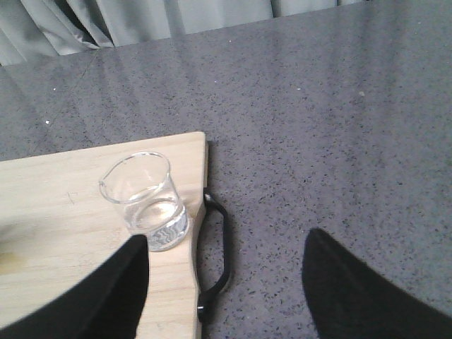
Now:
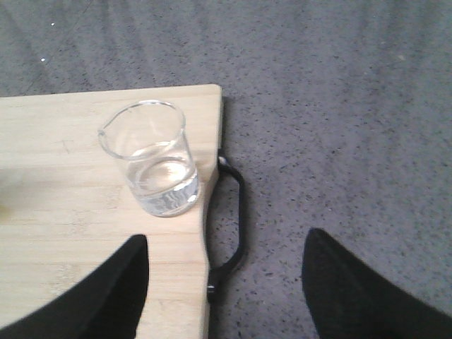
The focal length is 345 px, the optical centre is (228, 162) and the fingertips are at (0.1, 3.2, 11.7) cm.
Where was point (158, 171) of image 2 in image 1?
[151, 211]
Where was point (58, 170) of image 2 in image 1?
[64, 220]
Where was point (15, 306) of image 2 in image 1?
out of view
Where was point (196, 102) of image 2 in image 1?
[184, 148]
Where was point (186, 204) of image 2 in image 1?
[176, 238]
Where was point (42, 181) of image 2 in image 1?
[51, 231]
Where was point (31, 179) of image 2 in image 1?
[41, 230]
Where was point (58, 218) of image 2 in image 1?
[66, 262]
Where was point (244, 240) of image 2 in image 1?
[229, 265]
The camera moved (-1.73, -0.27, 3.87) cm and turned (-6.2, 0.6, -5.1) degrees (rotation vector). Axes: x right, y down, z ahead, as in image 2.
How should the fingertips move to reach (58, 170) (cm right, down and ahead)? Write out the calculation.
Same point in image 1: (64, 220)
Lens distortion: small
Without the rotation = (64, 220) rotated by (6.2, -0.6, 5.1) degrees = (58, 168)
Shift in y = 168 - 170 = -2 px, too small to triangulate
Depth ≈ 26.5 cm
Right of the camera = (x - centre x) × depth / focal length = (58 - 228) × 26.5 / 345 = -13.1 cm
Down from the camera = (y - centre y) × depth / focal length = (170 - 162) × 26.5 / 345 = 0.6 cm
From the fingertips = (right, down, depth) - fingertips = (-13.1, 0.6, 26.5) - (0.1, 3.2, 11.7) = (-13.2, -2.6, 14.8) cm
Between the fingers? no
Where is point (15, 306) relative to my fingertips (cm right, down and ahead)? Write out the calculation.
Same point in image 1: out of view, so can't triangulate
Depth ≈ 19.6 cm
Right of the camera = (x - centre x) × depth / focal length = (15 - 228) × 19.6 / 345 = -12.1 cm
Down from the camera = (y - centre y) × depth / focal length = (306 - 162) × 19.6 / 345 = 8.2 cm
From the fingertips = (right, down, depth) - fingertips = (-12.1, 8.2, 19.6) - (0.1, 3.2, 11.7) = (-12.2, 5.0, 7.9) cm
Between the fingers? no
